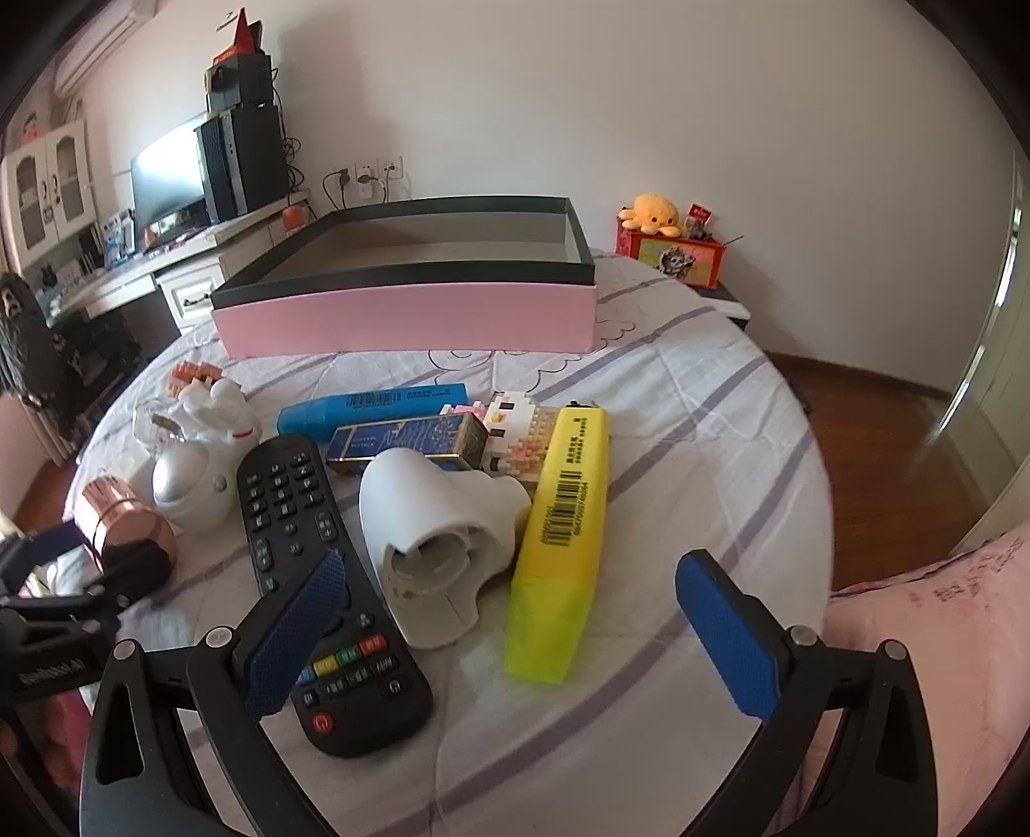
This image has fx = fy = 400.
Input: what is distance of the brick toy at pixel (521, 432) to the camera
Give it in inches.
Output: 6.4 inches
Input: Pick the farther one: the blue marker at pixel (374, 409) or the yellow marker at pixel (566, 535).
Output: the blue marker
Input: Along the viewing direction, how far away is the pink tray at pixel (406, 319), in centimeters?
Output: 23.8 centimeters
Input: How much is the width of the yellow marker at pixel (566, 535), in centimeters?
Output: 2.6 centimeters
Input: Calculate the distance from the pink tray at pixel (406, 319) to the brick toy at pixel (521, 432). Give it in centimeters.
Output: 12.7 centimeters
